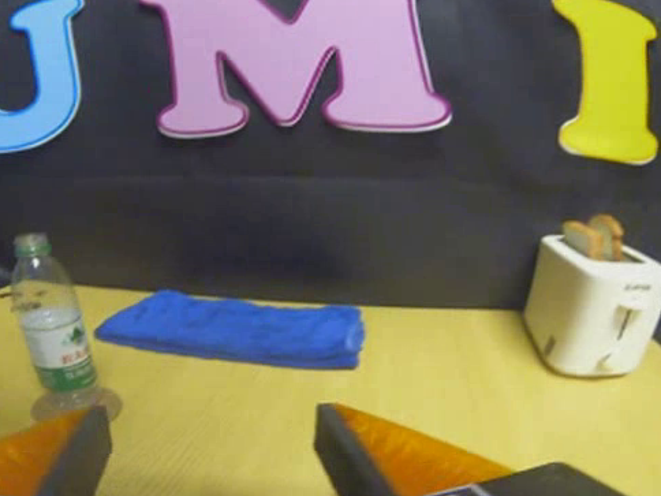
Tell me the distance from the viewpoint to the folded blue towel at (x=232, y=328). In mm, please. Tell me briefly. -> Its depth is about 542 millimetres.
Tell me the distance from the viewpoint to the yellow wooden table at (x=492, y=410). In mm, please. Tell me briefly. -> Its depth is about 410 millimetres.
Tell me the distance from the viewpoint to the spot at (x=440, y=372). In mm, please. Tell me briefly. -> Its depth is about 489 millimetres.
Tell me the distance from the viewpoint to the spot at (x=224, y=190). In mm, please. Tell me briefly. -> Its depth is about 579 millimetres.
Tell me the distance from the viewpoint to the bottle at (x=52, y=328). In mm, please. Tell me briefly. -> Its depth is about 315 millimetres.
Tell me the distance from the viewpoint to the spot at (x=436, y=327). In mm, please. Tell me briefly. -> Its depth is about 603 millimetres.
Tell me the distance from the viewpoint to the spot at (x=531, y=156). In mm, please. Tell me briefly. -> 536 millimetres or so.
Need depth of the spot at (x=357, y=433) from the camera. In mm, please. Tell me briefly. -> Depth: 131 millimetres.
